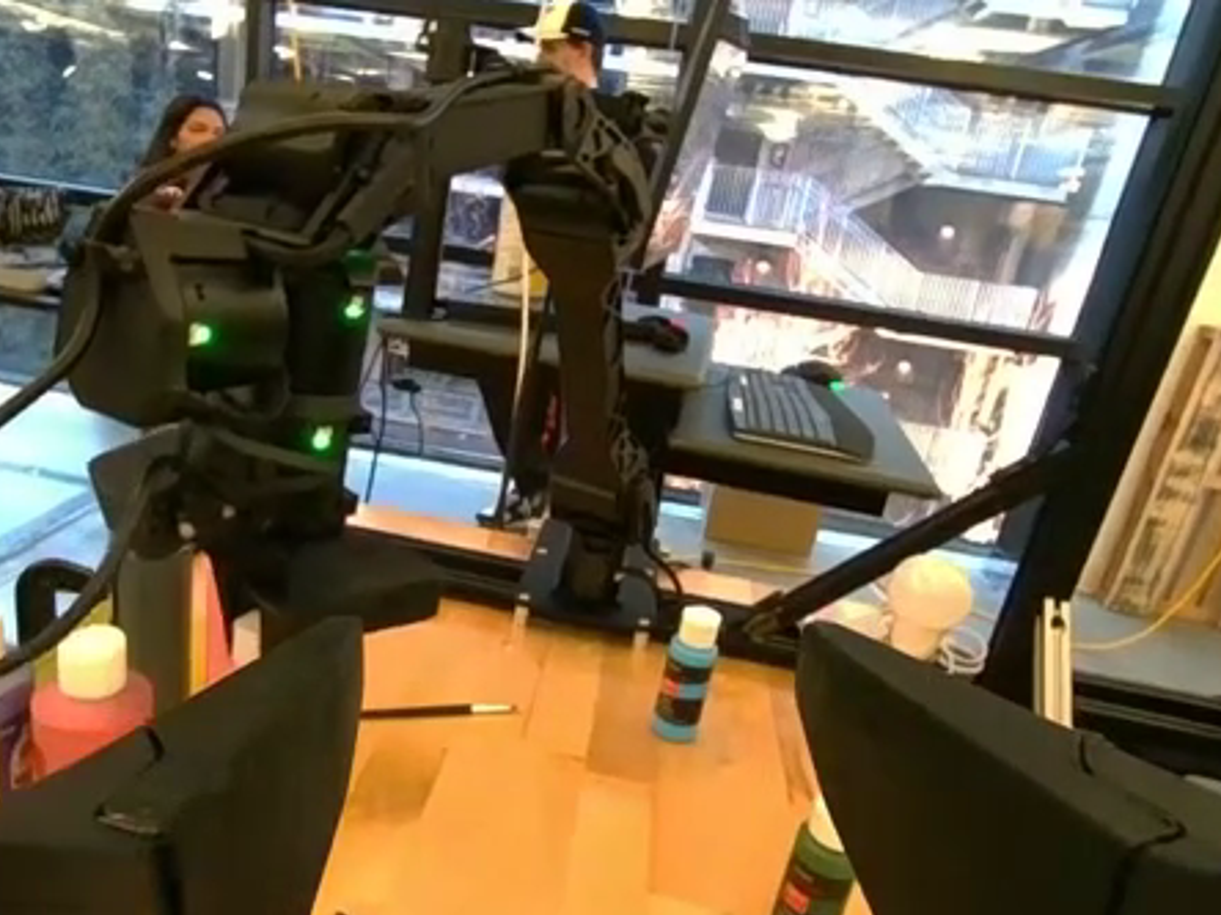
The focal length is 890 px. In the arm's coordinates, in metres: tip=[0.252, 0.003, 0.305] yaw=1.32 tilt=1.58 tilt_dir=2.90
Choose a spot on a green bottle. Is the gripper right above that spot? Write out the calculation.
Green bottle: pixel (812, 894)
Where the gripper would land: below the image
Gap right in the image ≈ 0.199 m
Gap up in the image ≈ 0.272 m
Image right, in the arm's axes = (cos(yaw), sin(yaw)) = (cos(1.32), sin(1.32)) = (0.248, 0.969)
Image up, in the arm's axes = (-sin(yaw), cos(yaw)) = (-0.969, 0.248)
Move = gap right · image right + gap up · image up = 0.199 · (0.248, 0.969) + 0.272 · (-0.969, 0.248) = (-0.214, 0.260) m
Target = tip + move = (0.252, 0.003) + (-0.214, 0.260) = (0.038, 0.263) m
Length of the move = √((-0.214)² + 0.260²) = 0.337 m
Lined up (within 0.02 m)? 0.337 ≥ 0.02, so no
